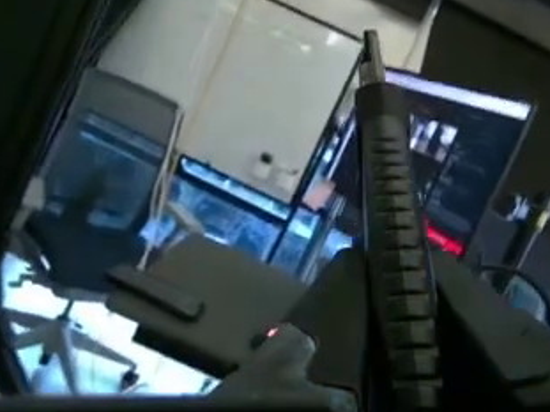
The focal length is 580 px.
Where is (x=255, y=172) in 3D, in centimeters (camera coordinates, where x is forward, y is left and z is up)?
(286.2, 8.8, 16.9)

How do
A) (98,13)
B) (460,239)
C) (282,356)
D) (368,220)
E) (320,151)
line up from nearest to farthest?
(282,356) < (368,220) < (98,13) < (460,239) < (320,151)

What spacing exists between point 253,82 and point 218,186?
0.55 meters

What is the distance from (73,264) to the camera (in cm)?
212.4

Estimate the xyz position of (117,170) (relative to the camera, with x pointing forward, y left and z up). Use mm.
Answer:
(2471, 648, 151)

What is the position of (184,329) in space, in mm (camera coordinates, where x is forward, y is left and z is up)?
(954, 142, -198)

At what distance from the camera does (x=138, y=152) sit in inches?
97.10

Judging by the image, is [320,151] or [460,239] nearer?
[460,239]

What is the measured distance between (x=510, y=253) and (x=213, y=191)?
1.80 m

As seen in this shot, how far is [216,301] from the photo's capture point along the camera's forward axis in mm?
1095

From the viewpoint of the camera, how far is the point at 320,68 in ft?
9.46

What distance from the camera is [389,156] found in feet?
0.35

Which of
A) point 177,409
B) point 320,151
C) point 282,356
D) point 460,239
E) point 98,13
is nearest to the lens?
point 177,409

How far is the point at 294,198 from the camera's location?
2866mm

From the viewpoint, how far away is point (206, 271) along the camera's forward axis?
1.20m

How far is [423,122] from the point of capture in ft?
3.68

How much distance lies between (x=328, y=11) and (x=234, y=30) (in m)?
0.54

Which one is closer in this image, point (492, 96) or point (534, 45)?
point (492, 96)

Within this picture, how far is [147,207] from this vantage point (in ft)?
8.20

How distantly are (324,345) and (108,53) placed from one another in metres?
2.96

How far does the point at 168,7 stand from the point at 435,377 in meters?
3.00

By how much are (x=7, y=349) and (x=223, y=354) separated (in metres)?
0.41
